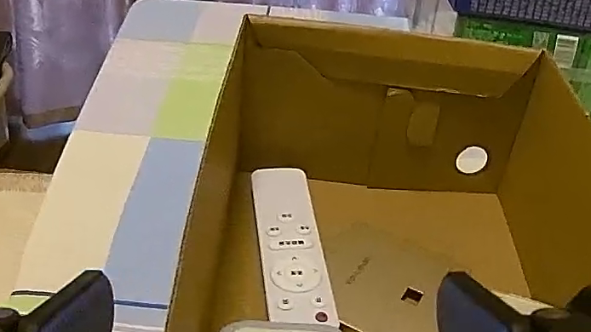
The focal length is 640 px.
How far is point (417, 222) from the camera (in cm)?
44.8
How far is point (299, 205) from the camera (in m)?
0.426
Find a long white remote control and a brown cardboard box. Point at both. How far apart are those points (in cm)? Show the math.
Long white remote control: pixel (299, 294), depth ≈ 36.2 cm
Brown cardboard box: pixel (375, 111), depth ≈ 44.3 cm
Gap across the image ≈ 12.2 cm
Depth gap = 44.3 - 36.2 = 8.1 cm
Total distance = √(gap across the image² + depth gap²) = √(12.2² + 8.1²) = 14.6 cm
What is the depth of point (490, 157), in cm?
46.2
